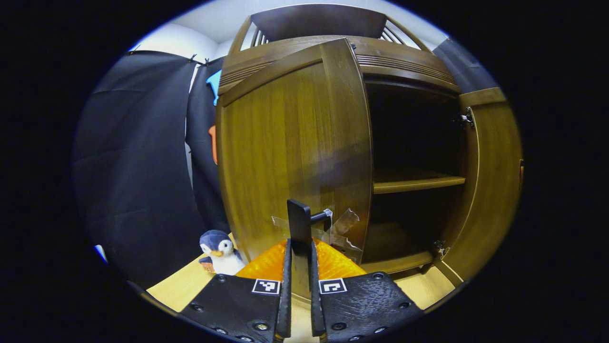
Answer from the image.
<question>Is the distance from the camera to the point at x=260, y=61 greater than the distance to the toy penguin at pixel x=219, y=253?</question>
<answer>no</answer>
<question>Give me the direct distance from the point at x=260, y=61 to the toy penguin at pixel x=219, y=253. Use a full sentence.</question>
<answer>The toy penguin at pixel x=219, y=253 lies at a distance from the point at x=260, y=61 of about 516mm.</answer>
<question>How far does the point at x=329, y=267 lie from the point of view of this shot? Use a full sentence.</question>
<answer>Along the camera's viewing axis, the point at x=329, y=267 is 80mm out.</answer>
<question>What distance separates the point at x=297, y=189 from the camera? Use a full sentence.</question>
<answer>Measured from the camera, the point at x=297, y=189 is 172mm away.</answer>
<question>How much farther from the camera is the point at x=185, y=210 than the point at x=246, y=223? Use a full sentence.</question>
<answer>Seen from the camera, the point at x=185, y=210 lies further off than the point at x=246, y=223 by about 331mm.</answer>
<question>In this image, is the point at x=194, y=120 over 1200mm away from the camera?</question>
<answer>no</answer>
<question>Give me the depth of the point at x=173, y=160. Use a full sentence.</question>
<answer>Measured from the camera, the point at x=173, y=160 is 534mm away.</answer>
